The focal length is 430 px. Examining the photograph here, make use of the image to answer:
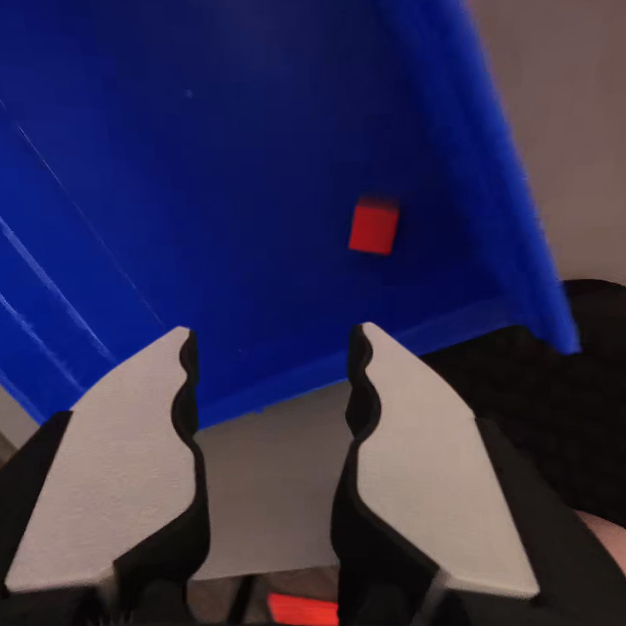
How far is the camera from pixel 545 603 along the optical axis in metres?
0.058

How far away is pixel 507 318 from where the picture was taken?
178 mm

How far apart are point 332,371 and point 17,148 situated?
20.6cm

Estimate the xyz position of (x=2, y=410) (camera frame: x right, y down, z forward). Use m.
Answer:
(-0.263, 0.083, 0.339)

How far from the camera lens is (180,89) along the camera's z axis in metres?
0.217

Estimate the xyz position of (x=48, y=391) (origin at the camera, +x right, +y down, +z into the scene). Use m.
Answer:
(-0.131, 0.039, 0.201)

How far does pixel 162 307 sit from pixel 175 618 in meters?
0.238

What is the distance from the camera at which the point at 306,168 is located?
22.3 cm

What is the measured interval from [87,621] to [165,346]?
0.066 metres

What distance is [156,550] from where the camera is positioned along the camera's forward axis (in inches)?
2.40

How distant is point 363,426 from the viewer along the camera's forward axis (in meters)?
0.103

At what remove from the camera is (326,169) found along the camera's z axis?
0.727 feet

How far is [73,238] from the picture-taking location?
242mm

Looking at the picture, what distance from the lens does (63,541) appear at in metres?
0.059

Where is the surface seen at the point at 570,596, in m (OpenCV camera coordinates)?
(0.036, 0.040, 0.059)
